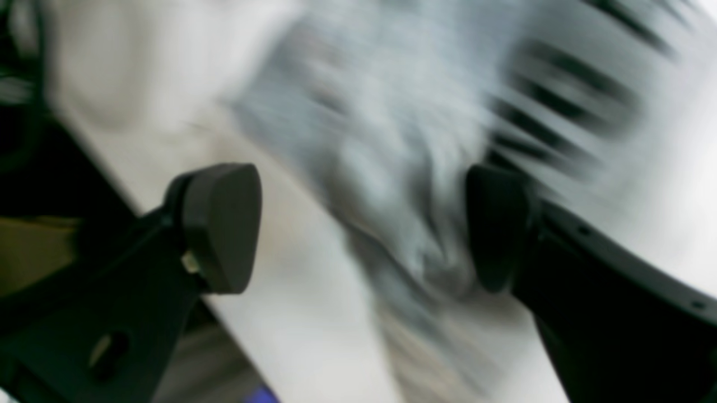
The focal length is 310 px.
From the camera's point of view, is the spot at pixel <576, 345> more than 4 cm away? Yep.
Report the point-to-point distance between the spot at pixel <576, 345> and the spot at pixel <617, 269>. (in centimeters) 1.9 cm.
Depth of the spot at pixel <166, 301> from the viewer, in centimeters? 6.7 cm.
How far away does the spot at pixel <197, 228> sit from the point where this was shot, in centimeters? 6.8 cm.
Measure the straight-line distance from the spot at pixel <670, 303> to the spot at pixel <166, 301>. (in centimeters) 9.3 cm.
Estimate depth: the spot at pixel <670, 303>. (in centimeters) 4.6 cm.
